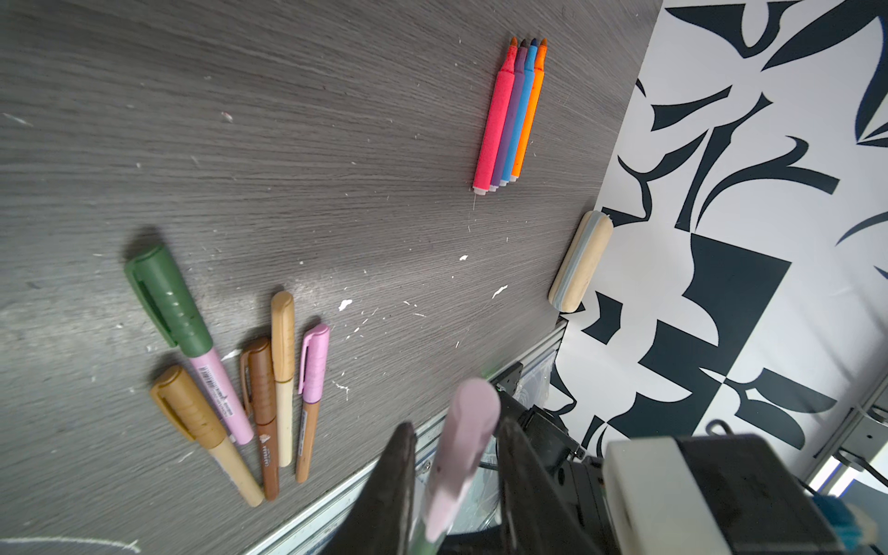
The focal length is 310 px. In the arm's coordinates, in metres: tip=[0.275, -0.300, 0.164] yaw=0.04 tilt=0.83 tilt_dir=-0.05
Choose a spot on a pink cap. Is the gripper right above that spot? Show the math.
Pink cap: pixel (468, 433)
Spot straight below the gripper: (259, 265)
Gap right in the image: about -0.005 m (as if seen from straight overhead; perspective puts the point's pixel right of the landing spot)
Gap up in the image: about 0.020 m (as if seen from straight overhead; perspective puts the point's pixel below the landing spot)
Image right, in the arm's axes = (cos(yaw), sin(yaw)) = (cos(0.04), sin(0.04)) = (0.999, 0.040)
Image up, in the arm's axes = (-sin(yaw), cos(yaw)) = (-0.040, 0.999)
Move = gap right * image right + gap up * image up = -0.005 * (0.999, 0.040) + 0.020 * (-0.040, 0.999) = (-0.006, 0.020) m
Target = tip + move = (0.275, -0.300) + (-0.006, 0.020) = (0.269, -0.280) m
Length of the move = sqrt((-0.006)^2 + 0.020^2) = 0.021 m
Lined up (within 0.02 m)? 0.021 >= 0.02, so no
